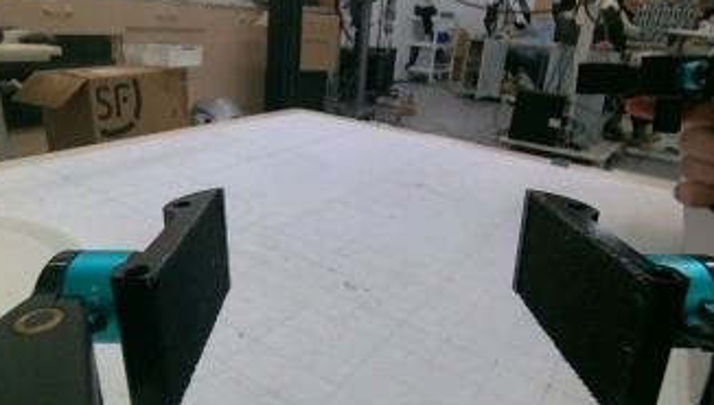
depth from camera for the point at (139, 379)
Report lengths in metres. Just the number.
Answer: 0.07
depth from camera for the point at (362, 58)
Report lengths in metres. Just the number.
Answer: 3.69
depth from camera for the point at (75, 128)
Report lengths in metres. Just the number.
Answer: 1.69
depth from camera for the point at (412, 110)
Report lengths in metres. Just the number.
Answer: 3.96
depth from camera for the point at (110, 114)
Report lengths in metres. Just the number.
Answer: 1.71
